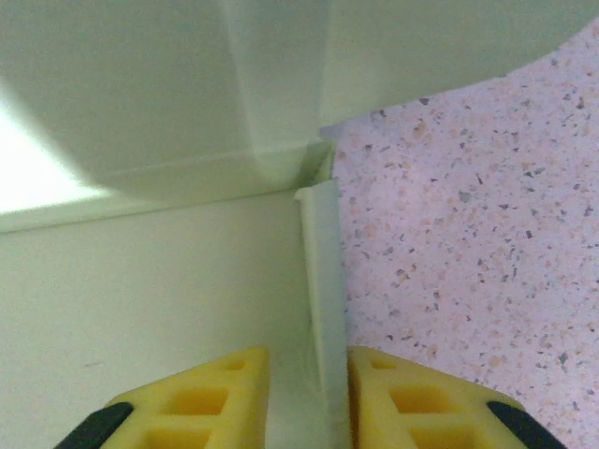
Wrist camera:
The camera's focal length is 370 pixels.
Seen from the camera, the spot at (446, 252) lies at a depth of 118 millimetres.
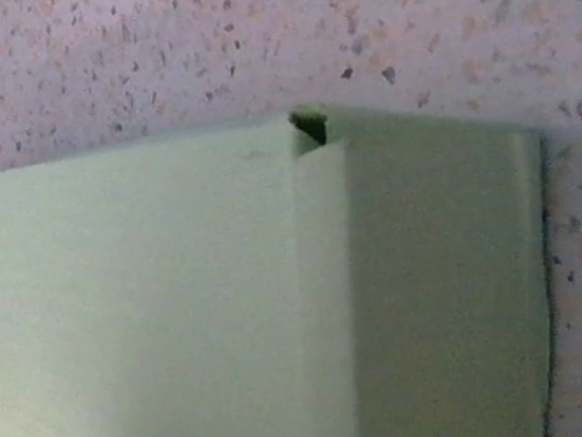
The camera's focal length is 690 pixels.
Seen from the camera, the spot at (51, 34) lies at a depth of 187 millimetres.
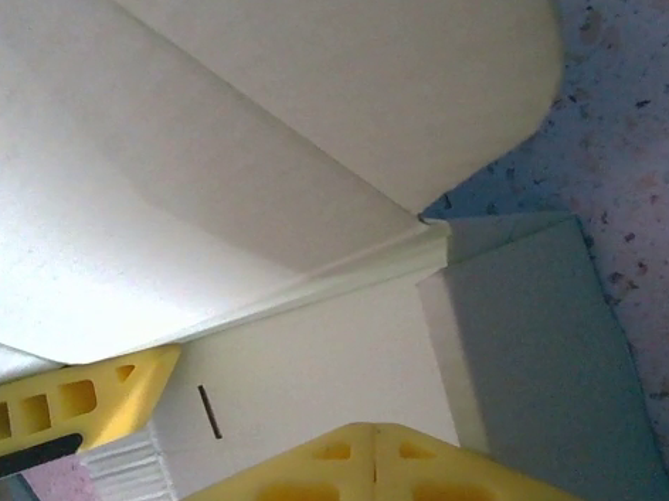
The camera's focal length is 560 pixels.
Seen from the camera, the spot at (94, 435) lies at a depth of 172 millimetres.
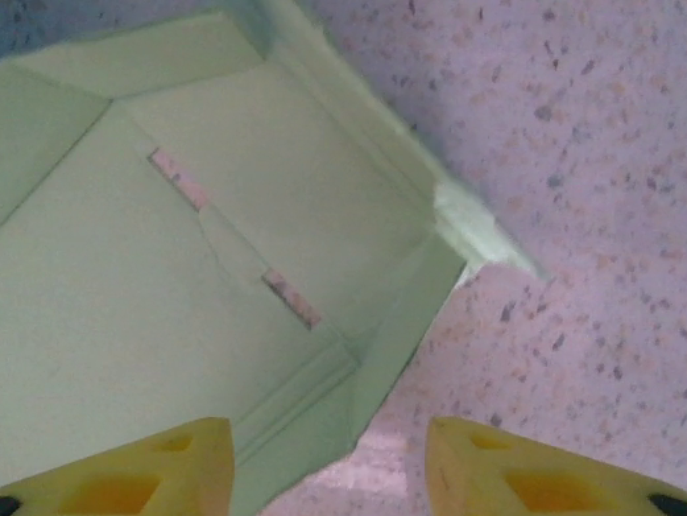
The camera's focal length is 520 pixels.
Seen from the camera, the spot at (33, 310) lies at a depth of 150 millimetres.
